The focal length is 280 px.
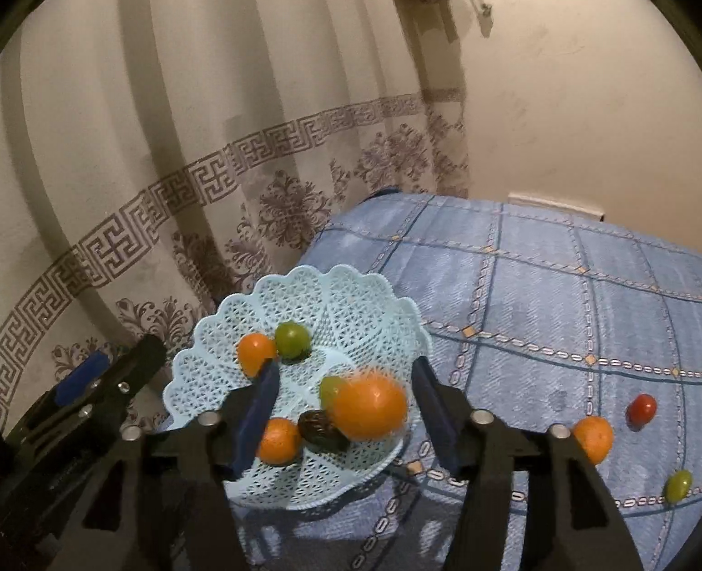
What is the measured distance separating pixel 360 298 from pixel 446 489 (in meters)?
0.176

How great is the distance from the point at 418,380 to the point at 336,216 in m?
0.372

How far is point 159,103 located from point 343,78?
1.193 feet

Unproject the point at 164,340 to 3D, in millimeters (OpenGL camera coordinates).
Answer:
(-188, -55, -234)

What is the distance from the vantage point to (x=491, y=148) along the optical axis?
33.74 inches

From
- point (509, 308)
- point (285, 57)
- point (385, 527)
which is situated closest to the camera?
point (385, 527)

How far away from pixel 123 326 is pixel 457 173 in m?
1.090

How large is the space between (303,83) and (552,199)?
3.178 feet

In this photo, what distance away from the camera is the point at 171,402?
18.1 centimetres

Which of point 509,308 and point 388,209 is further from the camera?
point 388,209

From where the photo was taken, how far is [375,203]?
472 mm

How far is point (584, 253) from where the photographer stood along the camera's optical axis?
277 mm

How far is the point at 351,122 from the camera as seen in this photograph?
1.594 feet

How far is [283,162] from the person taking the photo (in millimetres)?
383

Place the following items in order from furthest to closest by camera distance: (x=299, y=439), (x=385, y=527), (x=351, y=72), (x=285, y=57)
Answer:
1. (x=351, y=72)
2. (x=285, y=57)
3. (x=299, y=439)
4. (x=385, y=527)

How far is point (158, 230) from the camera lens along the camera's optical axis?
0.881 ft

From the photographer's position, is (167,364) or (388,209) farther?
(388,209)

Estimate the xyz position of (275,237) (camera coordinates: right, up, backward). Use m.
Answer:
(-0.125, 0.079, -0.449)

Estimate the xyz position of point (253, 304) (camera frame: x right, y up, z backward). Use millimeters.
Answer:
(-99, -19, -274)

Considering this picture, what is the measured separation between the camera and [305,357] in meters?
0.257

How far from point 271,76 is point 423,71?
2.360 feet

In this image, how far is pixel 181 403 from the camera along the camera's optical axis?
0.188 m

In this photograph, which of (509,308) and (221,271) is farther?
(221,271)
